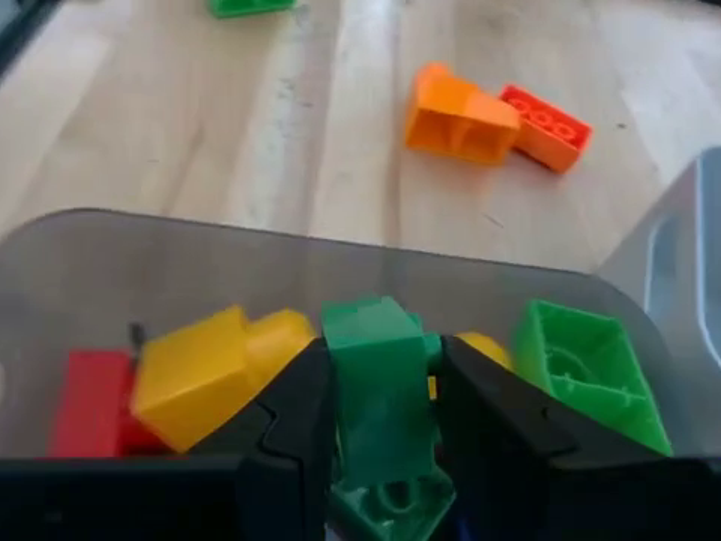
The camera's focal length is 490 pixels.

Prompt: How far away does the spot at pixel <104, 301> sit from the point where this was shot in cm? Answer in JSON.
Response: {"answer_cm": 15.0}

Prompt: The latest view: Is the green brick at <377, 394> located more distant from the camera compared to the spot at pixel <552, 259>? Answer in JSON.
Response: {"answer": false}

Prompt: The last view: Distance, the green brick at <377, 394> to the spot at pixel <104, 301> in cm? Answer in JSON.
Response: {"answer_cm": 10.3}

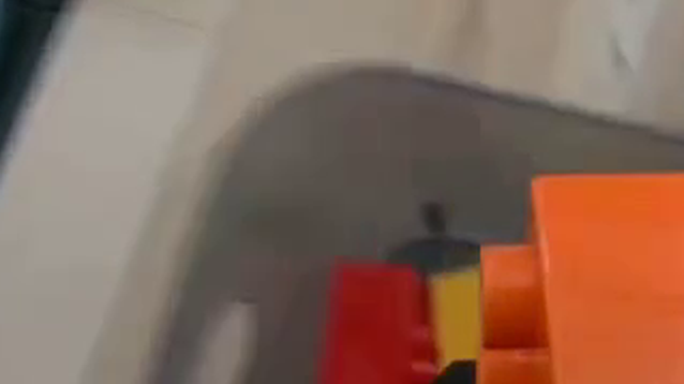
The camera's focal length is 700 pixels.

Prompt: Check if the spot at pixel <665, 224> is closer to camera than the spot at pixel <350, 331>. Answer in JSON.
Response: {"answer": true}

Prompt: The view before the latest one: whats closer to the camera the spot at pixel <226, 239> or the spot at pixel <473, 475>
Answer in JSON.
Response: {"answer": "spot at pixel <473, 475>"}

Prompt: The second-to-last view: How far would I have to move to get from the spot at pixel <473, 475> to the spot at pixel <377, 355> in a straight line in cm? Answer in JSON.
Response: {"answer_cm": 2.6}

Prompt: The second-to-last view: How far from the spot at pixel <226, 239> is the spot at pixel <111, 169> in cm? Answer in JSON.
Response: {"answer_cm": 14.3}

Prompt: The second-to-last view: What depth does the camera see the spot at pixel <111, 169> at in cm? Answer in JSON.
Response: {"answer_cm": 24.5}

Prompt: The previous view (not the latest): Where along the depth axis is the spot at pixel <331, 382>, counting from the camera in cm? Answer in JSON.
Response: {"answer_cm": 8.4}

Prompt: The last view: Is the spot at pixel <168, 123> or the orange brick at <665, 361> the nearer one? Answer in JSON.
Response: {"answer": "orange brick at <665, 361>"}

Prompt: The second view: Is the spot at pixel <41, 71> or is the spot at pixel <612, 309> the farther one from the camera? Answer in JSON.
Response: {"answer": "spot at pixel <41, 71>"}

